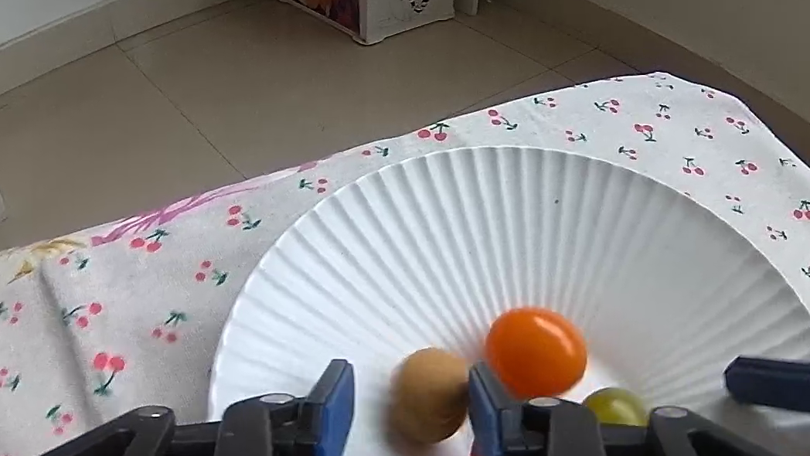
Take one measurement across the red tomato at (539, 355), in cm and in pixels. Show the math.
Actual span ≈ 3.3 cm
Edges: (505, 313), (567, 390)
Span in the image = sqrt((567 - 505)^2 + (390 - 313)^2) = 99 px
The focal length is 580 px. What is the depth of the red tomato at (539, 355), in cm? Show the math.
Depth = focal length * actual span / span in the image = 580 * 3.3 / 99 = 19.3 cm
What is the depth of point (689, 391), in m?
0.190
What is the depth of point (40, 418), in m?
0.173
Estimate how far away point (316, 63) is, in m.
0.986
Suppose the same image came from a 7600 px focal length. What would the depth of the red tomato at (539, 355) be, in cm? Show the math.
Depth = focal length * actual span / span in the image = 7600 * 3.3 / 99 = 253.3 cm
